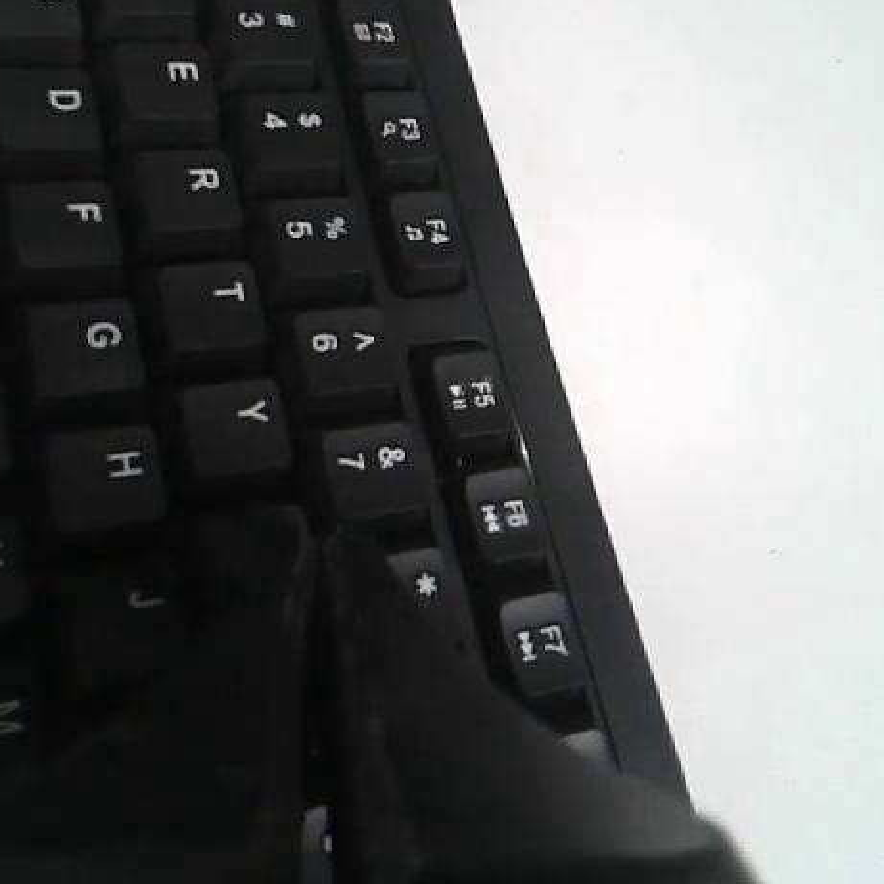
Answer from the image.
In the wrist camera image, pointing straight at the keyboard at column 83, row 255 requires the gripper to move up.
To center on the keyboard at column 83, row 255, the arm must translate left.
